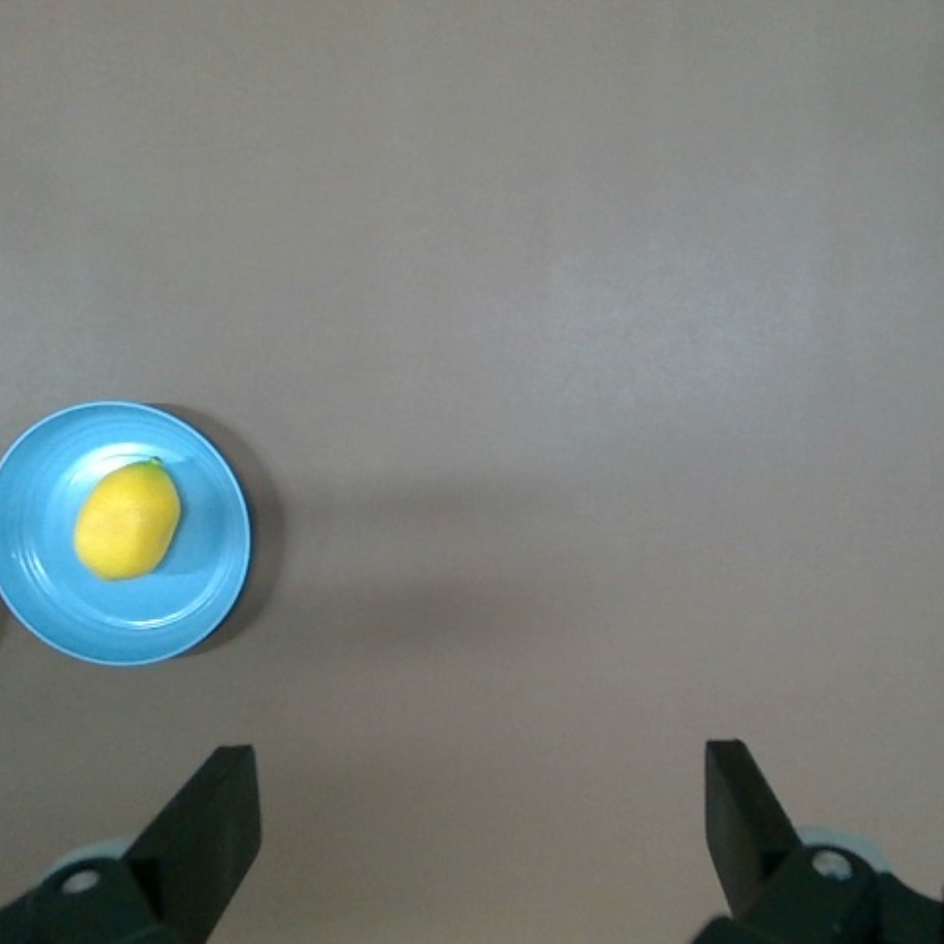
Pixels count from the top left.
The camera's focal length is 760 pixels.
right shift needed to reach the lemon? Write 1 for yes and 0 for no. 0
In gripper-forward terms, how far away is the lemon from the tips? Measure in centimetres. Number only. 35.8
